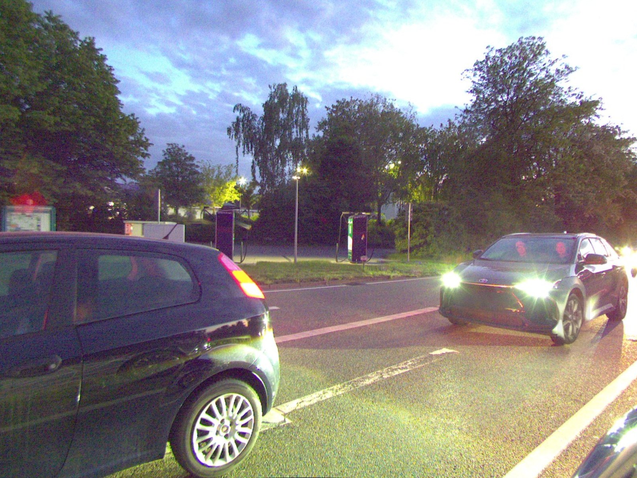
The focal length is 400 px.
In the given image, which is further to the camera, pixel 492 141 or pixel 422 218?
pixel 492 141

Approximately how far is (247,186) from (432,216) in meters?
37.3

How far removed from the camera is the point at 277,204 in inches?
1371

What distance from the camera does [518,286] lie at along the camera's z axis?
566 cm

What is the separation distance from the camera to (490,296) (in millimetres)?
5815

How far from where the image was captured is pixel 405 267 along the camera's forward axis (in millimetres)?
17651

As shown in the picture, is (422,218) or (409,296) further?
(422,218)

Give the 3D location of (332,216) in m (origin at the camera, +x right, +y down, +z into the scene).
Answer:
(1.25, -1.95, 36.01)

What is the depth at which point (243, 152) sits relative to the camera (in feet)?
113

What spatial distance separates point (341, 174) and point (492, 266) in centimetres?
3438

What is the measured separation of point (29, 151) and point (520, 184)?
31.8 m

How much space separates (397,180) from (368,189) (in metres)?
5.32

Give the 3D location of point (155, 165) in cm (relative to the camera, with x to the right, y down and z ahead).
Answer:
(-1892, -819, 4509)

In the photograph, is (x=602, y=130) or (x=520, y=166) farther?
(x=602, y=130)

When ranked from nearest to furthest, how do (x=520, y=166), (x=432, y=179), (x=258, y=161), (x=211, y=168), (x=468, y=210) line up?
(x=468, y=210) < (x=520, y=166) < (x=258, y=161) < (x=432, y=179) < (x=211, y=168)

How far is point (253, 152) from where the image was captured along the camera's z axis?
117 ft

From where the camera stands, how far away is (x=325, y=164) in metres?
37.7

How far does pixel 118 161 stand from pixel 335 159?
1987 cm

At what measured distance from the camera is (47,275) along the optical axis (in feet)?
6.61

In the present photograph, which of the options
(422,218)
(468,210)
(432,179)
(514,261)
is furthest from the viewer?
(432,179)

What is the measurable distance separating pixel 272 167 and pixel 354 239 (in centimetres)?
1936

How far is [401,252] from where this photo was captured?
80.1 ft

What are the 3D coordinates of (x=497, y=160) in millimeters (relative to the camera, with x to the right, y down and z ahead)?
(14442, -6146, 32538)
